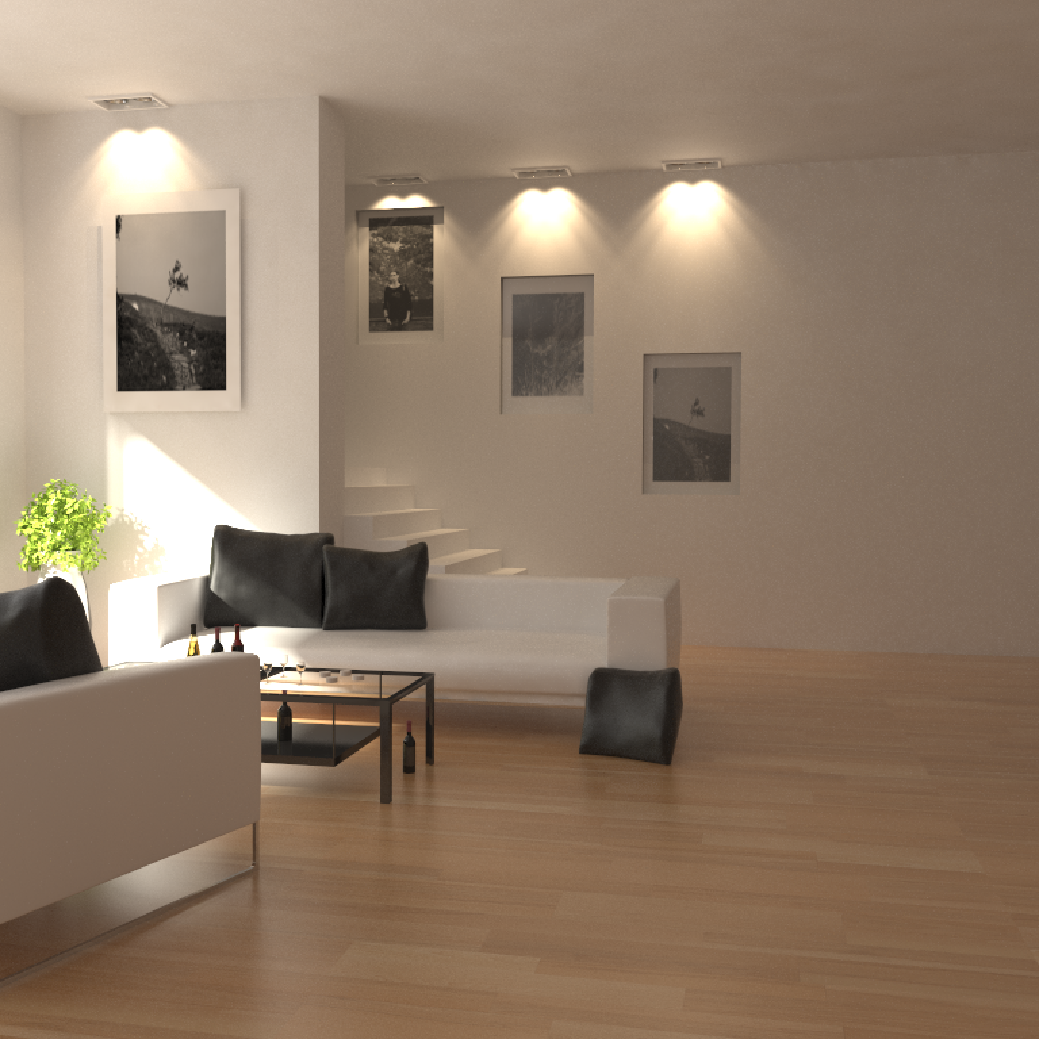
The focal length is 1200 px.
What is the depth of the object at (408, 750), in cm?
542.6
